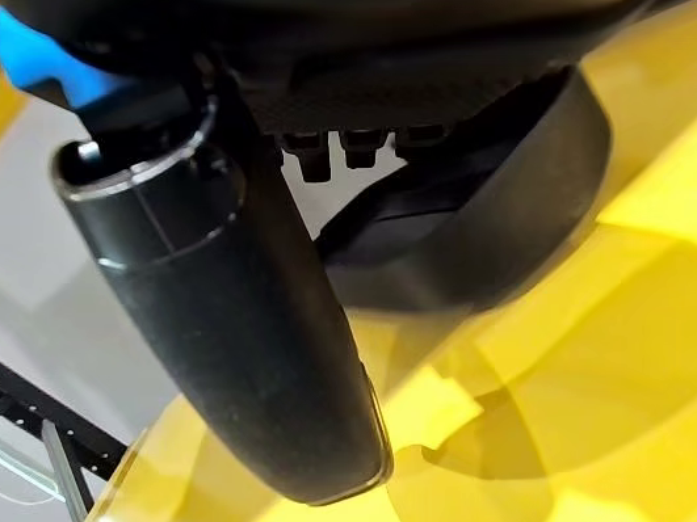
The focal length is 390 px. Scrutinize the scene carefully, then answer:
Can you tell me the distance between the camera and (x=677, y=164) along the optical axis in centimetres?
15.2

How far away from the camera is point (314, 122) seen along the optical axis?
0.077m

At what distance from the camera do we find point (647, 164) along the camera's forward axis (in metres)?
0.165

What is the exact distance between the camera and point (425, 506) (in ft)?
0.391

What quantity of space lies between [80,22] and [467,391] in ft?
0.464

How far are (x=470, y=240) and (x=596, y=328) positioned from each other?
4.7 centimetres

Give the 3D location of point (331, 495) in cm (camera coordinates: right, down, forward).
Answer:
(-0.4, 4.9, 8.2)

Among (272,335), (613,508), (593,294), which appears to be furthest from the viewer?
(593,294)

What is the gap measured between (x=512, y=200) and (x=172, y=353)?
0.416ft

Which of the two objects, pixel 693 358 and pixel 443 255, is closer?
pixel 693 358

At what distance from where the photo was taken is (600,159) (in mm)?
177

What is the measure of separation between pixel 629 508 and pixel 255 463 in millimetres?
79

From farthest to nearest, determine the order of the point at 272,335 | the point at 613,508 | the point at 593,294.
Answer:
1. the point at 593,294
2. the point at 613,508
3. the point at 272,335

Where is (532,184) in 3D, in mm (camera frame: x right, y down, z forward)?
(68, -29, 154)

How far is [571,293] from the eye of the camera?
0.142 m

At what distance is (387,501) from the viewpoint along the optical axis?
0.130 meters

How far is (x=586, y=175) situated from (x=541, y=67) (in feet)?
0.431

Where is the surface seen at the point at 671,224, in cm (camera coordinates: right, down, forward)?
(10.4, -1.2, 13.5)

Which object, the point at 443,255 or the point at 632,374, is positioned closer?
the point at 632,374

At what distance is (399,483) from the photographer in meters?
0.132

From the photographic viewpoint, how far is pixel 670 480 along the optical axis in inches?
3.31

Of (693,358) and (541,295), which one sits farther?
(541,295)

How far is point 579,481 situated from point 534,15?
0.327 ft
